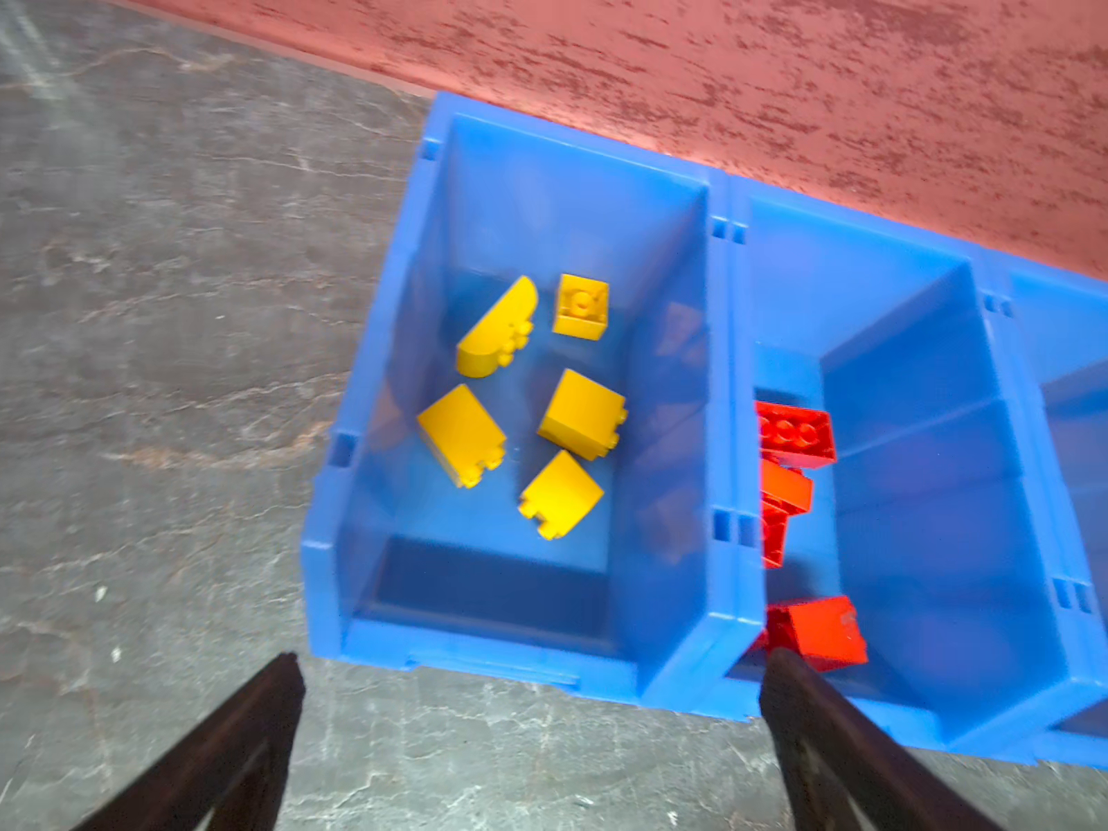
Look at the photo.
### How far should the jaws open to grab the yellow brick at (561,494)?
~3.7 cm

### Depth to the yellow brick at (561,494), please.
~25.5 cm

